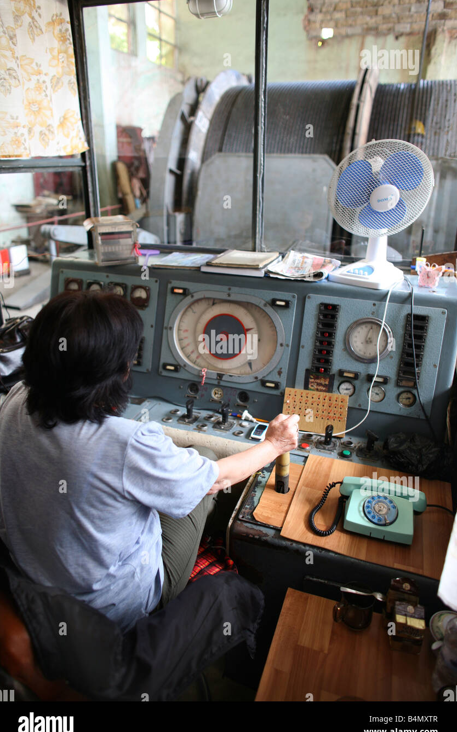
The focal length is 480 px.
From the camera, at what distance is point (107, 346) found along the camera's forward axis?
3.84 feet

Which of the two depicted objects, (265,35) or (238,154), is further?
(238,154)

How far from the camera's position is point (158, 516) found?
5.10 feet

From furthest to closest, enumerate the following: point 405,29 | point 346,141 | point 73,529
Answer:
point 405,29 > point 346,141 > point 73,529

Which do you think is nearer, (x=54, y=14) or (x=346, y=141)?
(x=54, y=14)

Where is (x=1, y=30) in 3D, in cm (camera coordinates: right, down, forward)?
(-106, -157, 223)

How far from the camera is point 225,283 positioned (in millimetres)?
2183

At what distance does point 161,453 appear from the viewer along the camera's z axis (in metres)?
1.20

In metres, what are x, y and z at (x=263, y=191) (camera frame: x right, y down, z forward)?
(0.18, -0.89, 2.43)

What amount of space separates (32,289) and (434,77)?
6.10 meters

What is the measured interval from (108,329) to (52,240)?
5.73 meters

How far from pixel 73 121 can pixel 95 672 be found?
268 cm

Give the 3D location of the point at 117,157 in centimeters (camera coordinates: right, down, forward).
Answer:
(-158, -298, 680)

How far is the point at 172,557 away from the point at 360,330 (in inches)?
45.6

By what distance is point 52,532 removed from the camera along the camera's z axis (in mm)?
1165

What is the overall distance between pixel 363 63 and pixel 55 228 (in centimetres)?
469

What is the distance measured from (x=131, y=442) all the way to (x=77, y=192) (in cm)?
865

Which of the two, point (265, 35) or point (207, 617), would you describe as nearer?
point (207, 617)

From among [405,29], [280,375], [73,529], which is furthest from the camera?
[405,29]

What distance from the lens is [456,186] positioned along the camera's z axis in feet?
12.4

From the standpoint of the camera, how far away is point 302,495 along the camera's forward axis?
1685 mm

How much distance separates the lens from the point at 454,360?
186cm

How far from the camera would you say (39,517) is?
117 cm
